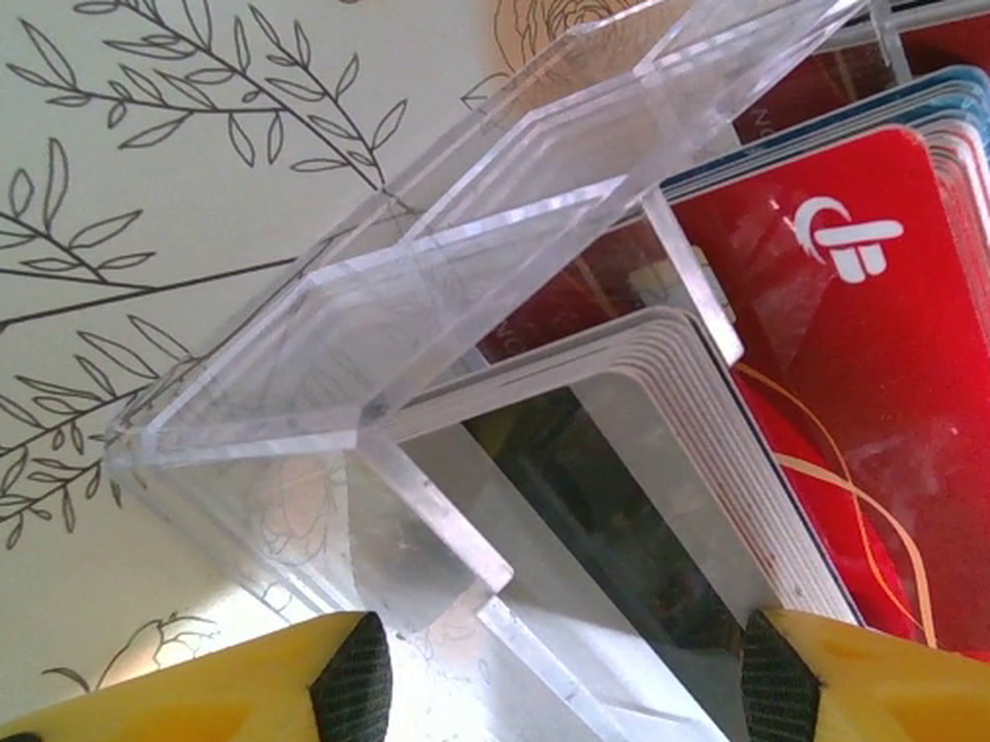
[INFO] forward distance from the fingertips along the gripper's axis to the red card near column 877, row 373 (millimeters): 14
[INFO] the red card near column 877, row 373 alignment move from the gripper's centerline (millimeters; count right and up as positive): (38, 30)
